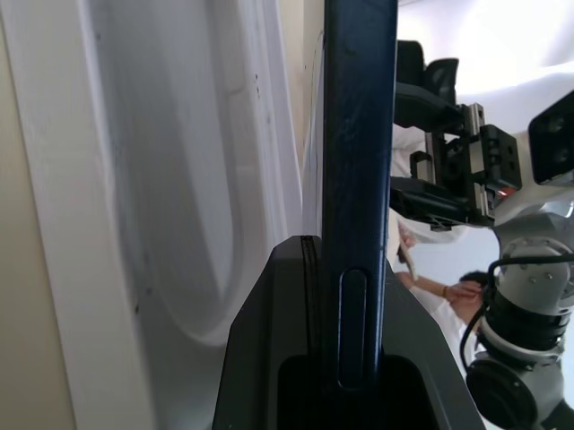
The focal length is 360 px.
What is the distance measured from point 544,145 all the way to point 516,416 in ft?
0.754

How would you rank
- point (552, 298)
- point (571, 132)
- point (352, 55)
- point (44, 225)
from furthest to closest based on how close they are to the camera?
1. point (552, 298)
2. point (571, 132)
3. point (44, 225)
4. point (352, 55)

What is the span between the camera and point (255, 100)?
0.637ft

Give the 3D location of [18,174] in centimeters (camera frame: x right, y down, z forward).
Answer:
(-6.7, -1.0, 8.5)

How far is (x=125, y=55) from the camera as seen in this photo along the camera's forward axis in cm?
11.2

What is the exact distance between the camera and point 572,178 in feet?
0.597

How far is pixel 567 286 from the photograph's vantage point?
0.260 m

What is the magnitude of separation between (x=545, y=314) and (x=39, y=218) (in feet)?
1.104

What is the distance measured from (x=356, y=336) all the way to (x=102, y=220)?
69 mm

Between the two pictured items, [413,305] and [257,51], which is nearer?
[413,305]

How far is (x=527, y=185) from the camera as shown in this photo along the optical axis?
19.9cm

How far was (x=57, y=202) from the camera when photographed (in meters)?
0.087

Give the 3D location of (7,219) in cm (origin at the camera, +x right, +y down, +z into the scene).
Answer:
(-6.8, 0.1, 8.4)

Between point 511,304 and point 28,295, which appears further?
point 511,304

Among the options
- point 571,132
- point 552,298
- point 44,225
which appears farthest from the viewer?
point 552,298

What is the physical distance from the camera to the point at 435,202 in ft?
0.645

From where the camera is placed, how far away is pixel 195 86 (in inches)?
6.27

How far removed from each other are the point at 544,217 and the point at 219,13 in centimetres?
25.7

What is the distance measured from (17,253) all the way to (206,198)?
0.255 feet

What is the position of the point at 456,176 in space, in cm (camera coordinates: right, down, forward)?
(10.2, -2.4, 21.3)

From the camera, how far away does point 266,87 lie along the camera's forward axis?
0.199m

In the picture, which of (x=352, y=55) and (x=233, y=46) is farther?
(x=233, y=46)

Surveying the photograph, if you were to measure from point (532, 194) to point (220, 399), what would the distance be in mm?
212
